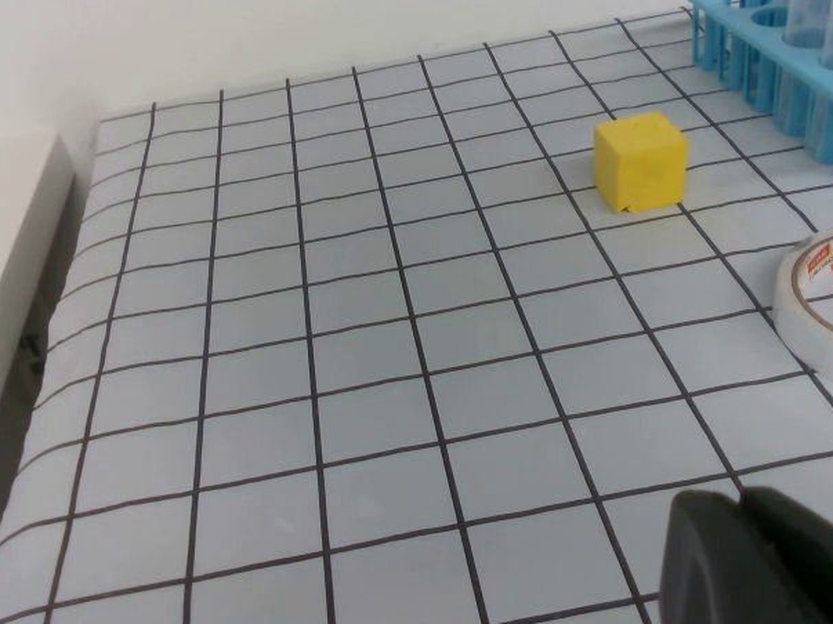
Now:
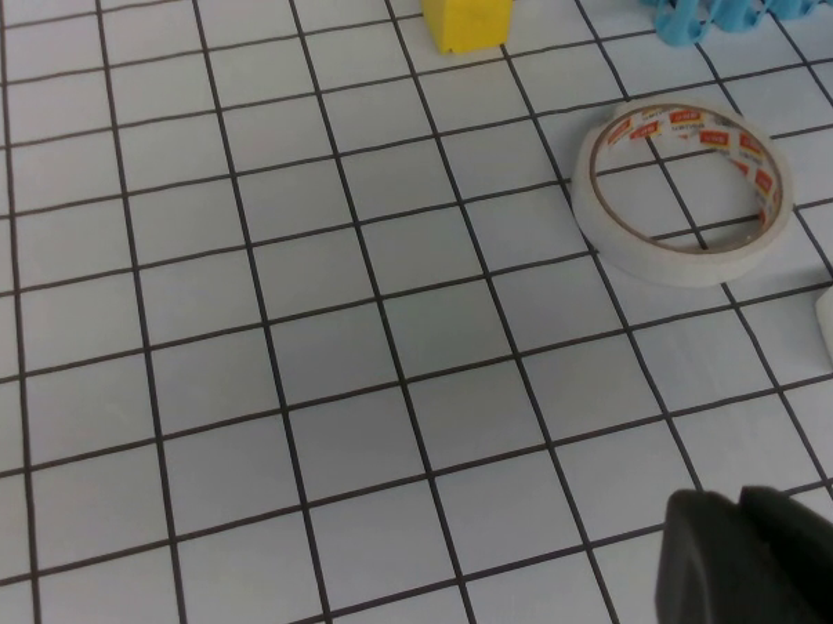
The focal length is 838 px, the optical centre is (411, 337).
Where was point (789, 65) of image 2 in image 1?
out of view
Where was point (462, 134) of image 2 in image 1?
[644, 274]
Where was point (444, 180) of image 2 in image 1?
[628, 312]
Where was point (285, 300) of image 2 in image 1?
[465, 423]
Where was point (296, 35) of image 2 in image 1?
[474, 209]
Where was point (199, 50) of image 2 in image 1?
[385, 225]
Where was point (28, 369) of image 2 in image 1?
[203, 485]
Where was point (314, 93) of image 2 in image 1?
[491, 250]
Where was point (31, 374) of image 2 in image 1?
[205, 489]
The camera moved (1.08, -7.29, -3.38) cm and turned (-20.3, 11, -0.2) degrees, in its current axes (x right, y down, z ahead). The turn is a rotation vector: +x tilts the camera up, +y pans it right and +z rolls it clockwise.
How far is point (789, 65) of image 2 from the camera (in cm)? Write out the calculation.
Match in image 1: out of view, so can't triangulate
Depth by eye ~ 45.6 cm
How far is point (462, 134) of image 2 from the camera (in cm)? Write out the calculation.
Match in image 1: (644, 274)
Lens distortion: small
Corrected for the turn = (644, 274) rotated by (20.3, -11, 0.2) degrees = (490, -39)
Disparity in y = -39 - 134 = -173 px
Pixels from centre = -39 - 337 = -376 px
Depth = (focal length * move down - pixels from centre * move ahead) / disparity = (838 * (-7.29) - (-376) * (-3.38)) / (-173) = (-6109.02 - 1270.88) / (-173) = -7379.9 / (-173) = 42.7 cm
